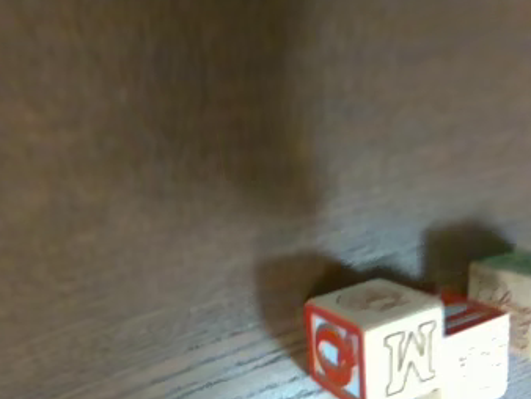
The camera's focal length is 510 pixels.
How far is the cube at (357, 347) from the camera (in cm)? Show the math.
True size ≈ 4.0 cm
Endpoints: (310, 347), (440, 347)
Size in the image = 440 - 310 = 130 px
Depth = focal length · true size / size in the image = 510 · 4.0 / 130 = 15.7 cm
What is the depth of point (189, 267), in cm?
14.9
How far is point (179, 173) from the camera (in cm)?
14.2
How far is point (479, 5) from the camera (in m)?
0.174
